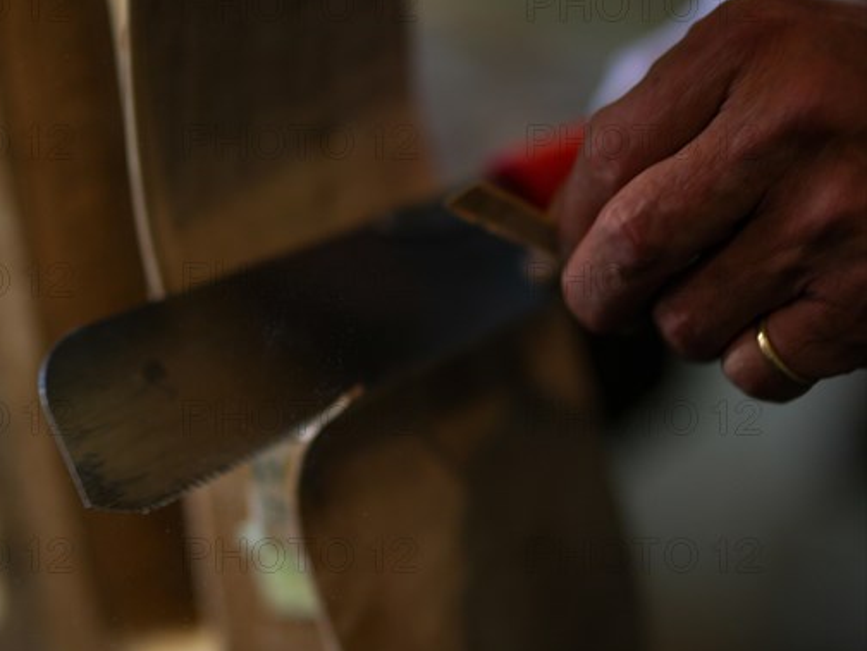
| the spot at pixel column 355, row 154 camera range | 55.2cm |
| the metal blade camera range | 42.9cm |
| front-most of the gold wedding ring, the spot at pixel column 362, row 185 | the gold wedding ring |
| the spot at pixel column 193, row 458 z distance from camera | 41.5cm |
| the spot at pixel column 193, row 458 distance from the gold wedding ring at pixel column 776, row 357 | 16.4cm |
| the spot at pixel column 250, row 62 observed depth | 47.1cm |
